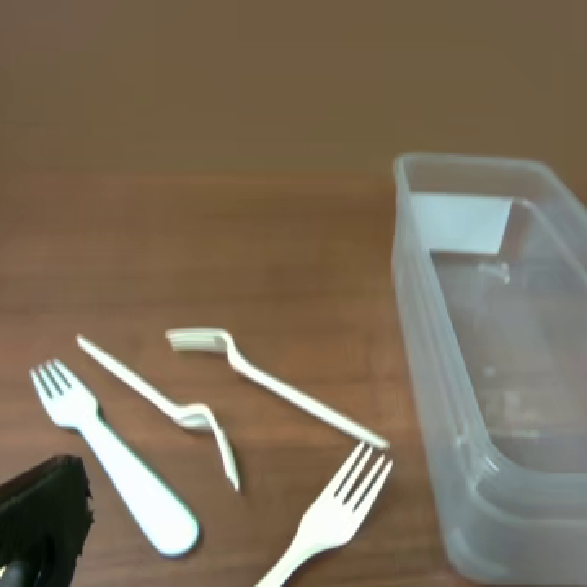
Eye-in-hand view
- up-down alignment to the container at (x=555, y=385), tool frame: down by 15.2 centimetres
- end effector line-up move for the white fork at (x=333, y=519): left by 0.5 centimetres and down by 15.8 centimetres
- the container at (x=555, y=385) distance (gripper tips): 32.3 centimetres
